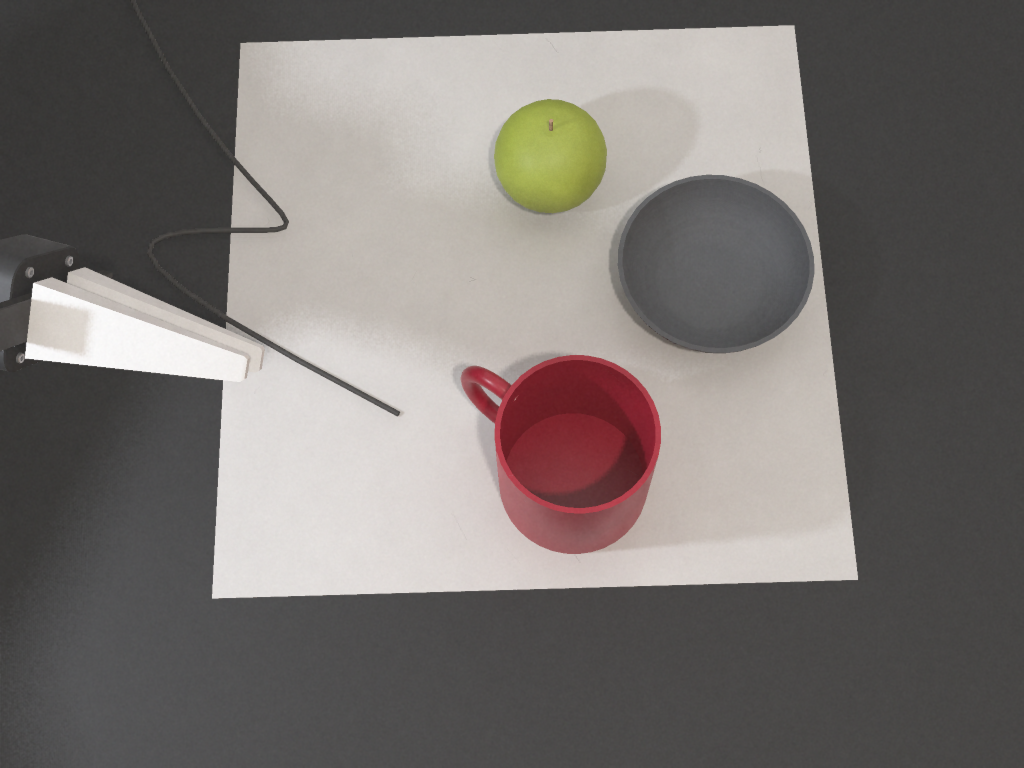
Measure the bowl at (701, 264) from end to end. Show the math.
Physical size: about 12.0 cm
Edges: (618, 264), (813, 264)
Size in the image = 813 - 618 = 195 px
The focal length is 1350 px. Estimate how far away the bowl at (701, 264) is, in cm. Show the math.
Depth = focal length * physical size / size in the image = 1350 * 12.0 / 195 = 83.1 cm
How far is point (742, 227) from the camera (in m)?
0.867
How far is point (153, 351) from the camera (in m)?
0.596
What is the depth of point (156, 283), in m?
0.871
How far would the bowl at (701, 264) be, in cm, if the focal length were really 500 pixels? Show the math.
Depth = focal length * physical size / size in the image = 500 * 12.0 / 195 = 30.8 cm
